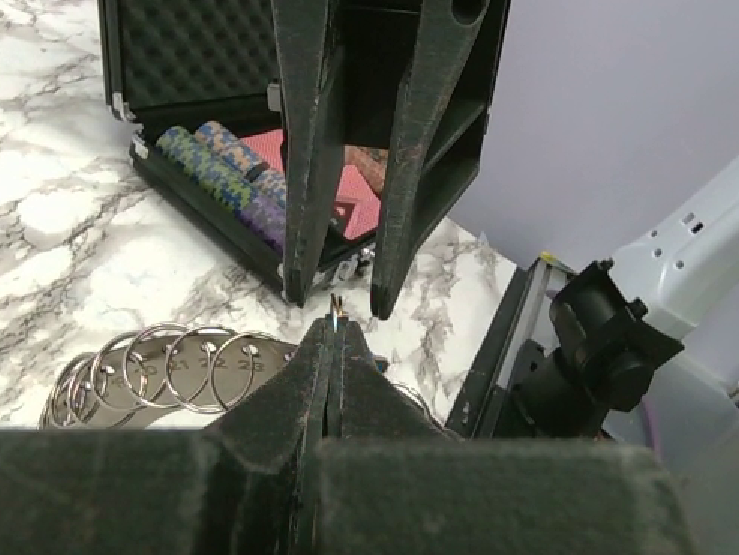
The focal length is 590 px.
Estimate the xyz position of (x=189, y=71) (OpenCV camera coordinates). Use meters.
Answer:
(-0.173, -0.198, 0.555)

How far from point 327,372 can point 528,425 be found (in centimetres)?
42.5

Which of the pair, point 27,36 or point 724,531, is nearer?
point 724,531

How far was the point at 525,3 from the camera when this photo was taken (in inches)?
25.40

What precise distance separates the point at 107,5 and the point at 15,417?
32.7 centimetres

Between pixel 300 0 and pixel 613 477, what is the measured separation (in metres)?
0.14

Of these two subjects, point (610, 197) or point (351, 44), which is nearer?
point (351, 44)

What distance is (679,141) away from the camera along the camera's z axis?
0.65 m

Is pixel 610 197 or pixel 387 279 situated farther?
pixel 610 197

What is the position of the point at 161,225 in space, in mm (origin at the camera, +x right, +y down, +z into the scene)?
(-171, -43, 478)

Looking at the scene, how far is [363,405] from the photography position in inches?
3.58

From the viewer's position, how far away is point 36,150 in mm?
474

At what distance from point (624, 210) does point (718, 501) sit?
0.33m

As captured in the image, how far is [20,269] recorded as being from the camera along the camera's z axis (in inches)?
15.04

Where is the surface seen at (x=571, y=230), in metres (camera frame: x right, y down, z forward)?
(0.254, -0.060, 0.739)

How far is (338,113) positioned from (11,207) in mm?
348

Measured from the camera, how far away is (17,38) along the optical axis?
58.7cm

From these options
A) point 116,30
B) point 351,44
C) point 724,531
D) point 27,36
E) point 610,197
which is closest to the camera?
point 351,44

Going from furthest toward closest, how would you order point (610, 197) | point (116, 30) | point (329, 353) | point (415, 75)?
point (610, 197) → point (116, 30) → point (415, 75) → point (329, 353)

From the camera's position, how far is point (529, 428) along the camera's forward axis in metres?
0.49

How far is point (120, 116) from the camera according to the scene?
494 millimetres

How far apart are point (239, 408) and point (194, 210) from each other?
1.397ft

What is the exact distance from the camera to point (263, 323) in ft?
1.48
